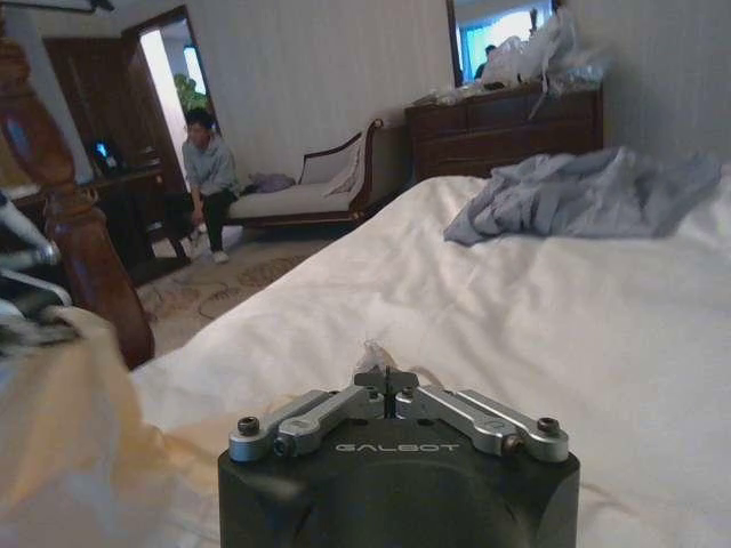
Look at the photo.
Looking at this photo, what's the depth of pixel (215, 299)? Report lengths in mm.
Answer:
2775 millimetres
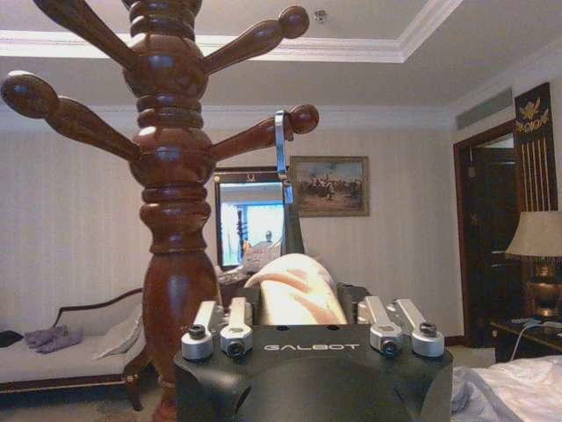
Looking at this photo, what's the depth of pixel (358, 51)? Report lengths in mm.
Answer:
2549 millimetres
